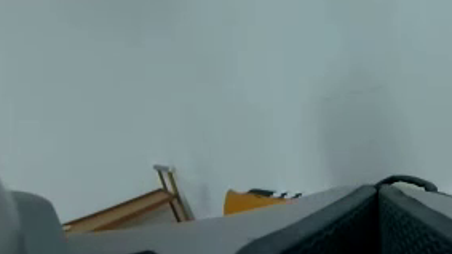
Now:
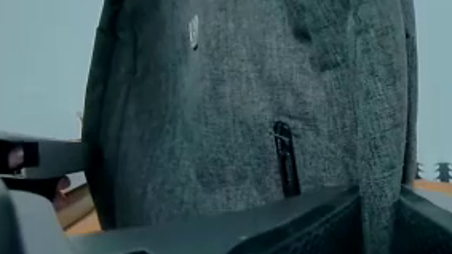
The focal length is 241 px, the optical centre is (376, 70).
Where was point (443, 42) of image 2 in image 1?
out of view
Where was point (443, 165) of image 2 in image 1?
out of view
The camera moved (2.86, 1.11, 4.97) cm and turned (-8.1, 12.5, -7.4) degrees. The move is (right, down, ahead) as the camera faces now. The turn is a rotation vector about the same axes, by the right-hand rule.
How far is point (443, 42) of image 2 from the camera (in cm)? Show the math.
Match in image 1: out of view, so can't triangulate
Estimated depth ≈ 46.3 cm
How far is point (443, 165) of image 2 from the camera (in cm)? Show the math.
Match in image 1: out of view, so can't triangulate
Estimated depth ≈ 50.2 cm
